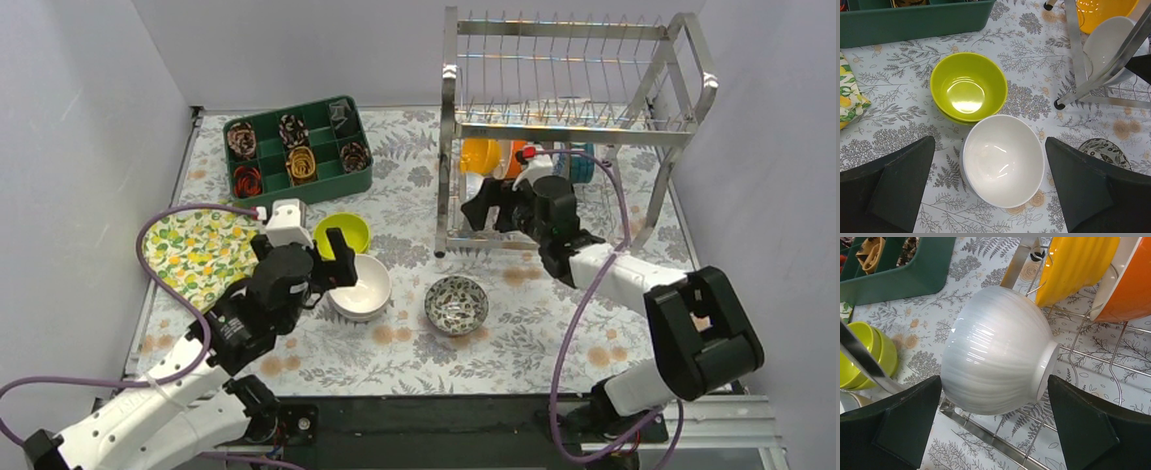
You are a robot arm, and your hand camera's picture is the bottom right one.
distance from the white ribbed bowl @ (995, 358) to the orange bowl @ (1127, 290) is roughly 0.10 metres
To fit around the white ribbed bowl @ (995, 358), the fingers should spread 0.08 metres.
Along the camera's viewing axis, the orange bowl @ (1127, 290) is 0.13 metres out.
